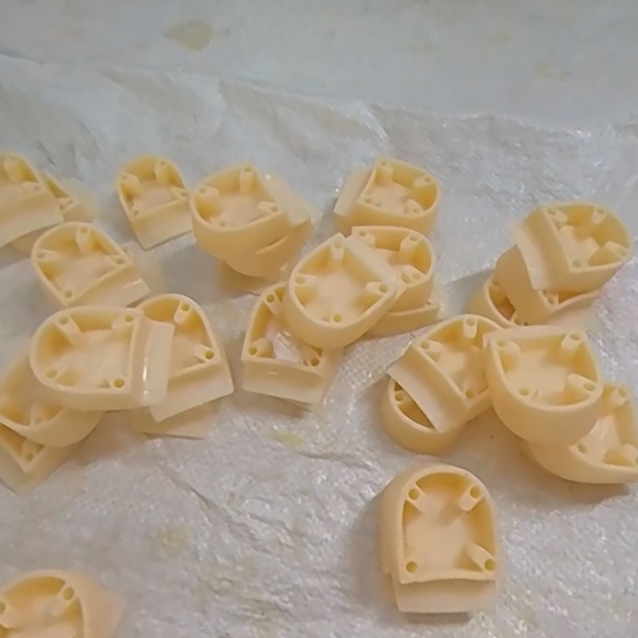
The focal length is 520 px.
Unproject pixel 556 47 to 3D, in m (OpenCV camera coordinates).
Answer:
(0.202, -0.232, 0.441)

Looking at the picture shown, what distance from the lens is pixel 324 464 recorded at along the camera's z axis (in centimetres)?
28.0

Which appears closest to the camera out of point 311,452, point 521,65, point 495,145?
point 311,452

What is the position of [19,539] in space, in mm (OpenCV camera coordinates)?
(-151, 111, 260)

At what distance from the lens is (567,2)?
0.483 metres

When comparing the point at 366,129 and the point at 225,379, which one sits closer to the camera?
the point at 225,379

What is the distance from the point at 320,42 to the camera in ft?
1.475

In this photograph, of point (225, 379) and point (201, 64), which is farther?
point (201, 64)

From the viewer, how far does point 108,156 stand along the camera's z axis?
1.279 ft

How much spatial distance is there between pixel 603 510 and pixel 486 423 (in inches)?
2.75

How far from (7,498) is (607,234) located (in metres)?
0.357

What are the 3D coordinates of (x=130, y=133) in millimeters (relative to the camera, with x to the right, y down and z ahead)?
(-145, -144, 400)

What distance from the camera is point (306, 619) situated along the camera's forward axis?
24.4 centimetres

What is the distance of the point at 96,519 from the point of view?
263 mm

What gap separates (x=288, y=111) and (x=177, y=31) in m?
0.166

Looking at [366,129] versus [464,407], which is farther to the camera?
[366,129]

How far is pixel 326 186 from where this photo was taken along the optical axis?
1.232 ft

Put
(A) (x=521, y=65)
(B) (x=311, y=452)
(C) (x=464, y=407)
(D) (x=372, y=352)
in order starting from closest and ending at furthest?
1. (C) (x=464, y=407)
2. (B) (x=311, y=452)
3. (D) (x=372, y=352)
4. (A) (x=521, y=65)

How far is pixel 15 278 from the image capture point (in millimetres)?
334

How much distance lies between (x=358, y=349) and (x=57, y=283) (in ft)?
0.599

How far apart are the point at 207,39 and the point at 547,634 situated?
0.494 meters

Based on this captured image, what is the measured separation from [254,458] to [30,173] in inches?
9.42

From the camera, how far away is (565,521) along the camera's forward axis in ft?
0.866
